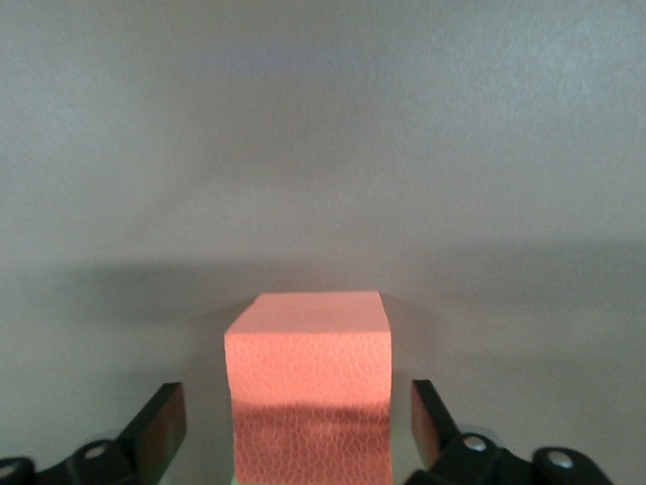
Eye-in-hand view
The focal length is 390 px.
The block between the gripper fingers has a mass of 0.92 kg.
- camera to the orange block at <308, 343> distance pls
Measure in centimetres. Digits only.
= 13.8
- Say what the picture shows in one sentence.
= The picture shows a salmon-coloured block positioned between the two open fingers of a gripper against a plain grey surface.
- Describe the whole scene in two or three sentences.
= An orange-pink block with a textured front face sits between two dark gripper fingers. The surface behind it is plain grey, with soft shadows across it. A darker shadow also falls over the lower part of the block.
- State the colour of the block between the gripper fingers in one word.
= Orange
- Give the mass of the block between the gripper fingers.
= The block has a mass of 0.92 kg.
